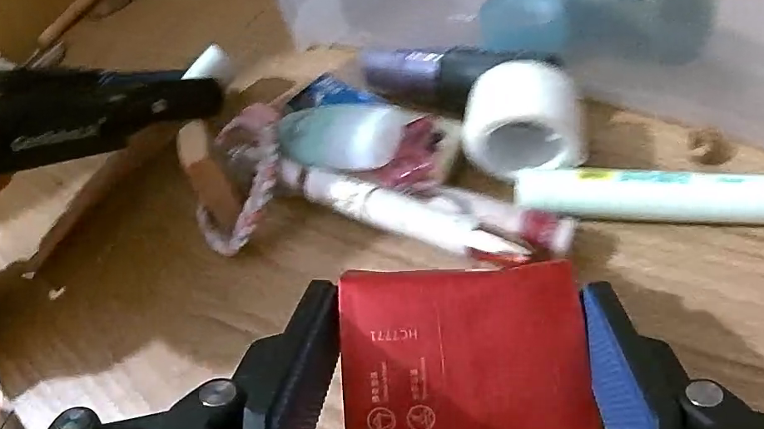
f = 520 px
- distant one of the red packet at 472,420, the white tape roll at 523,112: the white tape roll
